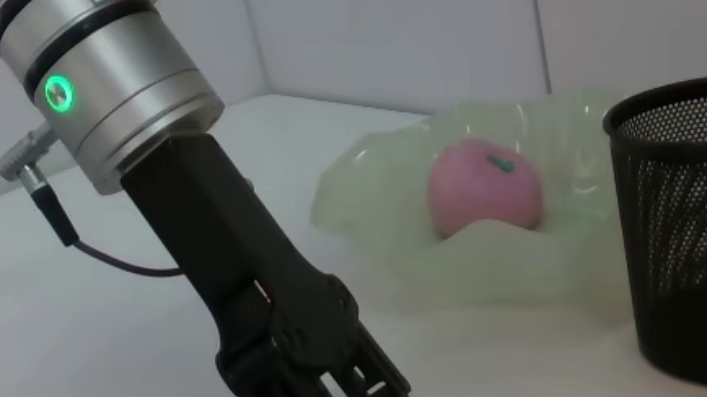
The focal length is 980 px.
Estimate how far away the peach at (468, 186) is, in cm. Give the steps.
Actual size ≈ 6.2 cm
Opposite edges: (428, 191), (539, 179)
Size in pixels = √((539 − 428)² + (191 − 179)²) = 112 px
Depth = focal length × actual size / size in pixels = 980 × 6.2 / 112 = 54.2 cm
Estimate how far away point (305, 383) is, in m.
0.309
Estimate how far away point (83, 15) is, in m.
0.332
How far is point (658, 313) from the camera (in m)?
0.401
